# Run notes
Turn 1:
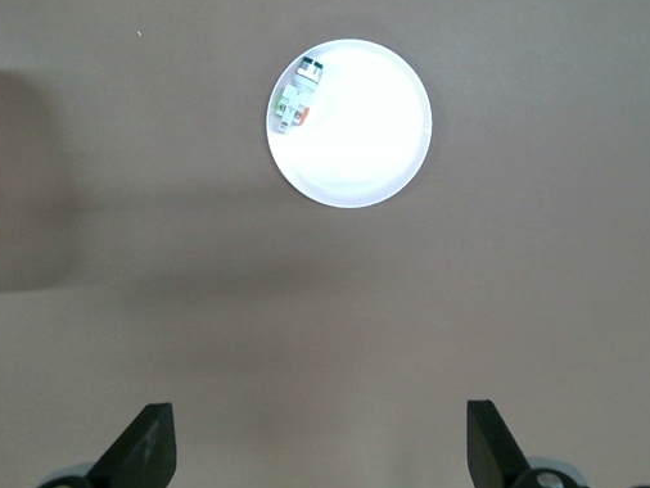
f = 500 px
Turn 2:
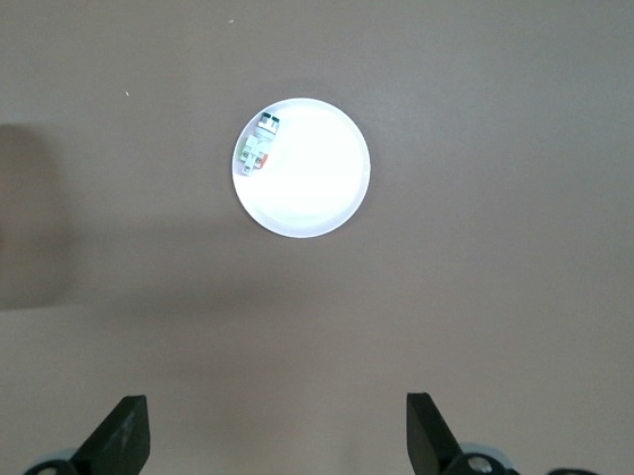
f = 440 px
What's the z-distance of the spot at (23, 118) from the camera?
57.7 centimetres
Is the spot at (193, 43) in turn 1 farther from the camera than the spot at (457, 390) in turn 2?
no
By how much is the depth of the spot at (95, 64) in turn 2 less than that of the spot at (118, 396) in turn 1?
9.0 centimetres
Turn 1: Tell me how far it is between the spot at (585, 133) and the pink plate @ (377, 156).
24.4 centimetres
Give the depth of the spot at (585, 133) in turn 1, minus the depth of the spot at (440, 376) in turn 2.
-10.7 centimetres
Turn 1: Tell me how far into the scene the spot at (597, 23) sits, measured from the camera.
52.6 centimetres
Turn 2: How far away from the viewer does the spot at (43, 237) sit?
60.3 centimetres
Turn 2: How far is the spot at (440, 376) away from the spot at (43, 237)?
61.1 centimetres
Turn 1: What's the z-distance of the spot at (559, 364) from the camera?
62.6 centimetres
